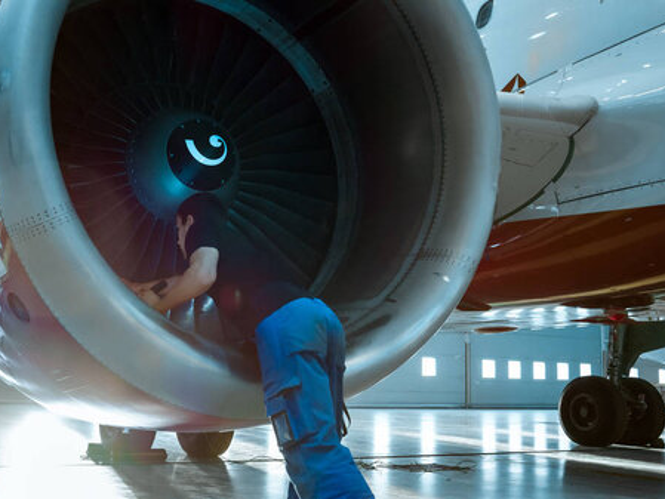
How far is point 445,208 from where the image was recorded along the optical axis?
2.17 metres

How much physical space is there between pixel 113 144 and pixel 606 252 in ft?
8.53

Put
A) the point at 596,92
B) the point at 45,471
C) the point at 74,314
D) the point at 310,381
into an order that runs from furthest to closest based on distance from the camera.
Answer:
the point at 45,471 → the point at 596,92 → the point at 310,381 → the point at 74,314

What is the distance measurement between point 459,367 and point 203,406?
790 inches

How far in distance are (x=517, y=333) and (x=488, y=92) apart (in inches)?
842

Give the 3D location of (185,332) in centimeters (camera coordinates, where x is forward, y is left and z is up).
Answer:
(162, 31, -18)

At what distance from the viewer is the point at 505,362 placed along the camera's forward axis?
22.2m

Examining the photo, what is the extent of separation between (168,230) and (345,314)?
0.59 metres

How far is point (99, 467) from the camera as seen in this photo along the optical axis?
4.49m

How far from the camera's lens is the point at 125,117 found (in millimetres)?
2234

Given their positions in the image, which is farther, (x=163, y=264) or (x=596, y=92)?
(x=596, y=92)

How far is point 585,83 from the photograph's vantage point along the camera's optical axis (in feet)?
12.2

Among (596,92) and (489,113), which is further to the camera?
(596,92)

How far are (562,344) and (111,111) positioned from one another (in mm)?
23262

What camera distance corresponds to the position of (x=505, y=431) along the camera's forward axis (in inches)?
386

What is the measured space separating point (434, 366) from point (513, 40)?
16799 mm

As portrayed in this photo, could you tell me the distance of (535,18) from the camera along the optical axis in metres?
4.31

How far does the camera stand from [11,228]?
1.47 metres

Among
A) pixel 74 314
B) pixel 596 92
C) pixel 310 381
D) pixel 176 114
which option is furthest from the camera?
pixel 596 92

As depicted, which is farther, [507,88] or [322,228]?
[507,88]

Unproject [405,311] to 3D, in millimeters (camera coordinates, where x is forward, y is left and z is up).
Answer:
(2046, -191, -164)

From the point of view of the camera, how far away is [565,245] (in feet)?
12.7

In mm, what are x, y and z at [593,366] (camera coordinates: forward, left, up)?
(24729, -8216, -3695)
